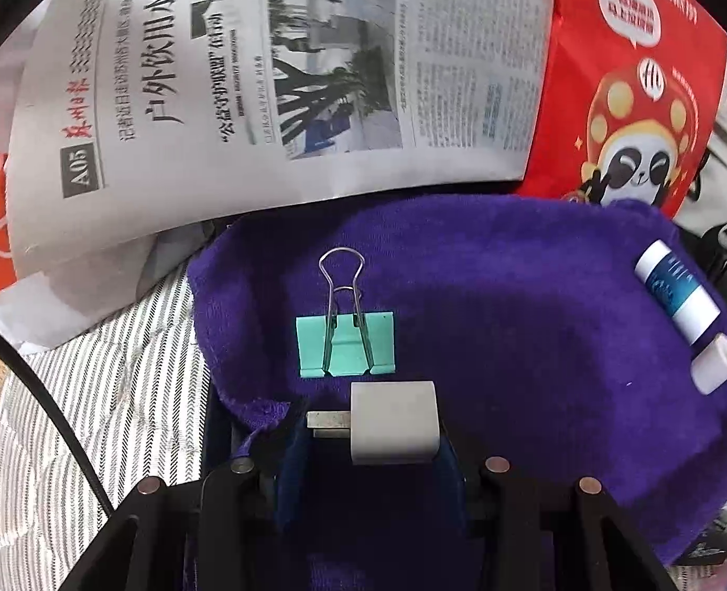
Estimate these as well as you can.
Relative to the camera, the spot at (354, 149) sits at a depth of 14 cm.
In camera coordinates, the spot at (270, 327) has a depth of 14 cm.
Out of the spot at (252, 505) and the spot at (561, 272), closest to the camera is the spot at (252, 505).
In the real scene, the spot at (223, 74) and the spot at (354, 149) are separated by 7 cm, point to point.
